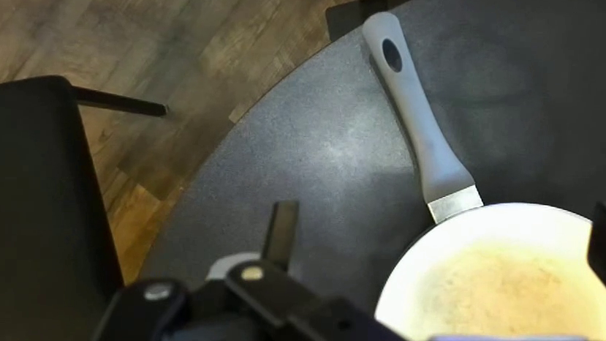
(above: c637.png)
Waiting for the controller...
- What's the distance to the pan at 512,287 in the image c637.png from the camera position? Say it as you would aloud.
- five hundred twenty-three millimetres
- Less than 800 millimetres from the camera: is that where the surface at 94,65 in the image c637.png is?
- no
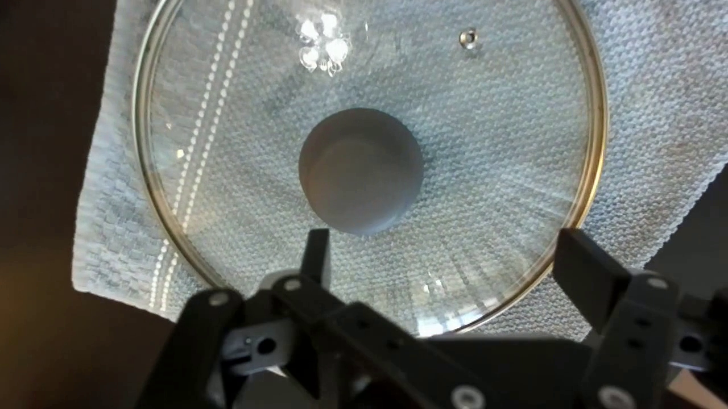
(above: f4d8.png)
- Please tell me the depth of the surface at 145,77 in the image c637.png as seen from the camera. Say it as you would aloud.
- one thousand three hundred sixty-one millimetres
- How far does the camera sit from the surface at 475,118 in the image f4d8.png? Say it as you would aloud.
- two hundred thirty-six millimetres
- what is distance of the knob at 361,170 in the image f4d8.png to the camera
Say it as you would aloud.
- two hundred nine millimetres
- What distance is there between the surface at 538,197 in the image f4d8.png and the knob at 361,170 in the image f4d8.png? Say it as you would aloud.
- one hundred thirteen millimetres
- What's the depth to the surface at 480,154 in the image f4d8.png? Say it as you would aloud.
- two hundred forty-three millimetres
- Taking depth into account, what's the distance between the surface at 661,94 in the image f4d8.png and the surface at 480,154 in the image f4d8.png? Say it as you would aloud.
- ninety-nine millimetres
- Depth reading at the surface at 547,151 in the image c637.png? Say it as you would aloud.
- five hundred twenty-seven millimetres
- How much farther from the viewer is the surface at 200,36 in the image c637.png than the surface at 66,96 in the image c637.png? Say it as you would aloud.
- four hundred fifteen millimetres
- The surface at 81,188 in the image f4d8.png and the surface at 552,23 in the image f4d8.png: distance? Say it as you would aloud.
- three hundred one millimetres
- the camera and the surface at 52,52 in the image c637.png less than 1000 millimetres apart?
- no
